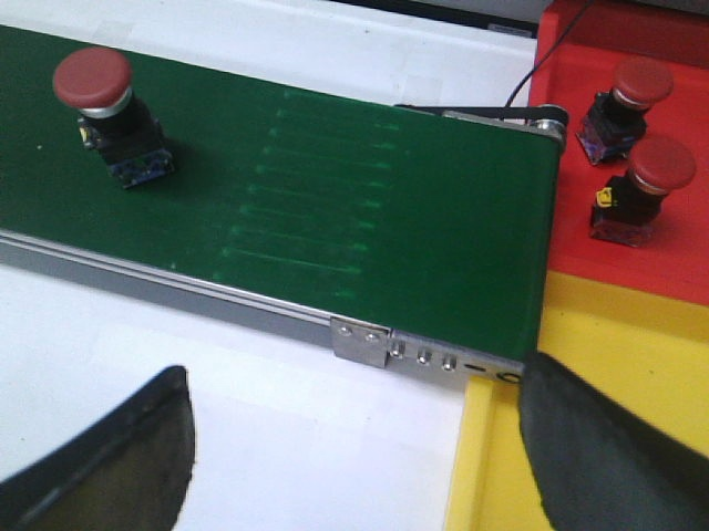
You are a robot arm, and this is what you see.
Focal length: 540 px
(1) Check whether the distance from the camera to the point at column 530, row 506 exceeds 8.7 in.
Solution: yes
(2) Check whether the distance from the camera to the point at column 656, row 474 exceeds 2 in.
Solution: yes
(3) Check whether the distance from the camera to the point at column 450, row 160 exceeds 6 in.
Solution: yes
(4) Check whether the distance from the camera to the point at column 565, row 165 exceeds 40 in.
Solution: no
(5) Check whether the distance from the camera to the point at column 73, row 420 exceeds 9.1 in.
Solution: yes
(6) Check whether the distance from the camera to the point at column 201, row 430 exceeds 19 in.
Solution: no
